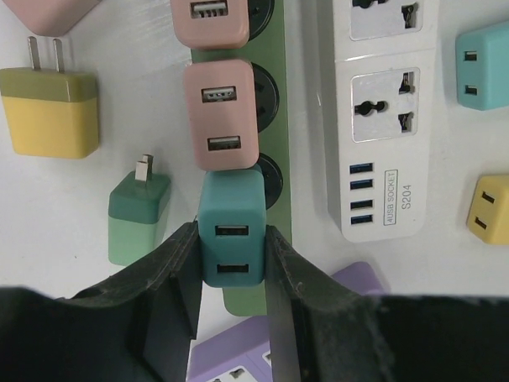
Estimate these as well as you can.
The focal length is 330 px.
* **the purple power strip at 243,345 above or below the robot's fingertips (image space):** Below.
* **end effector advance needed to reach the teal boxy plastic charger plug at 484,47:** 8 cm.
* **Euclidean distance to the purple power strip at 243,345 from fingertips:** 12 cm.
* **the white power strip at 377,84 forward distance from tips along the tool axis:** 6 cm.
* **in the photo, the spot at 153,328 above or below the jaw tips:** Below.
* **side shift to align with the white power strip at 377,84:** Right 7 cm.
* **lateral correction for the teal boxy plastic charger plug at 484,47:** Right.
